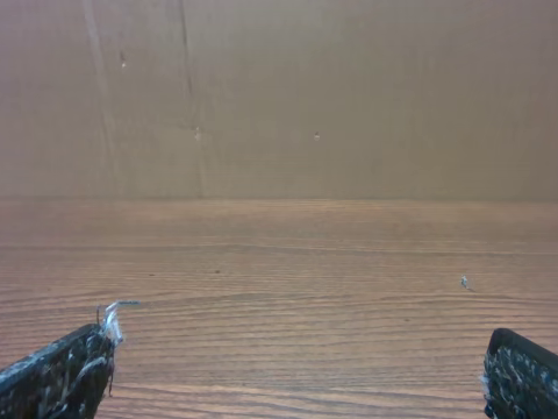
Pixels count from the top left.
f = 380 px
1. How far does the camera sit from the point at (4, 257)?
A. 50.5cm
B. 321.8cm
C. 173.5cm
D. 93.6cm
A
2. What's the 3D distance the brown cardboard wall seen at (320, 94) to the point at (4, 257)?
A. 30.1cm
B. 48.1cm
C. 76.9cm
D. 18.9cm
B
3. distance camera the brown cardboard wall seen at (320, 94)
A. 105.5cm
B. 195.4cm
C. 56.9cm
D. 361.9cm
C
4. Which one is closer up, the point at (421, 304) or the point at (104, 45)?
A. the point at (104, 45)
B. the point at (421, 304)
B
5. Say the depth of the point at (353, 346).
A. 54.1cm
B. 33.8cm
B
